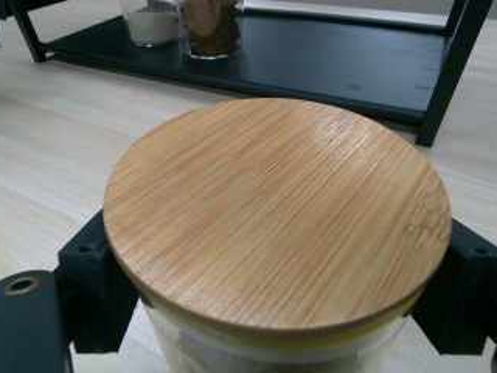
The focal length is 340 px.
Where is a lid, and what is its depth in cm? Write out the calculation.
Location: (278, 210)
Endpoints: (106, 218), (449, 218)
Span in the image = 449 - 106 = 343 px
True span ~ 5.6 cm
Distance = focal length * true span / span in the image = 340 * 5.6 / 343 = 5.6 cm
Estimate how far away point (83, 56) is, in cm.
33.7
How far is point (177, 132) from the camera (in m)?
0.072
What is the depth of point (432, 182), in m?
0.060
